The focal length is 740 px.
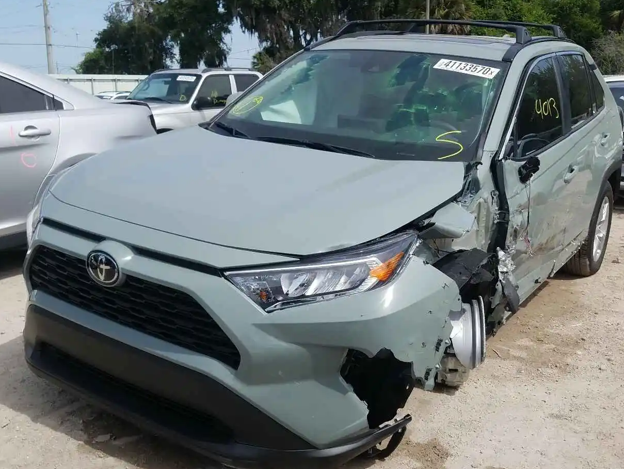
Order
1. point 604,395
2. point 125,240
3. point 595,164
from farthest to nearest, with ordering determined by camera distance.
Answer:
point 595,164
point 604,395
point 125,240

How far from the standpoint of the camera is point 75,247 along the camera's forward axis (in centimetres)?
295

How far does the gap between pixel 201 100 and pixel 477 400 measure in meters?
8.59

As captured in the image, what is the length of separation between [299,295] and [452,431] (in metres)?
1.35

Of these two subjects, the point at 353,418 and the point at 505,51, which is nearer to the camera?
the point at 353,418

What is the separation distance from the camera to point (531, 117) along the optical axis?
165 inches

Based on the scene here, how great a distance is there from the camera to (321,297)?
8.78 ft

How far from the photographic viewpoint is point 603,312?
539 centimetres

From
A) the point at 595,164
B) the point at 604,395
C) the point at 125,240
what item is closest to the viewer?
the point at 125,240

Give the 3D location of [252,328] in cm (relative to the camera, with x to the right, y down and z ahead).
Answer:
(-21, 33, 262)

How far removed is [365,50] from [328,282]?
2120 mm

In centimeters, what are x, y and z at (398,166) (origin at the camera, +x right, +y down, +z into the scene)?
(40, -31, 339)

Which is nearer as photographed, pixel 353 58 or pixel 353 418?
pixel 353 418

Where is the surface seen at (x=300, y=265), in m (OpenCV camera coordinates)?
(-0.04, 0.11, 2.67)

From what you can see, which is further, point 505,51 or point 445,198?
point 505,51

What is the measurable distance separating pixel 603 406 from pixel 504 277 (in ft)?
2.96

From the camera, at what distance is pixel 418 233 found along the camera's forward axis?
297 cm

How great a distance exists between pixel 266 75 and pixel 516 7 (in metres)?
47.3

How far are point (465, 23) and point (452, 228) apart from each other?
1903 mm

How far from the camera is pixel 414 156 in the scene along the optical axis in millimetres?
3544

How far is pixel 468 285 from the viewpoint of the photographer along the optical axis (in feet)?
11.0

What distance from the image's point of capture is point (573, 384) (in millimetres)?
4149

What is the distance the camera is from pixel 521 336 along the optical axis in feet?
15.9
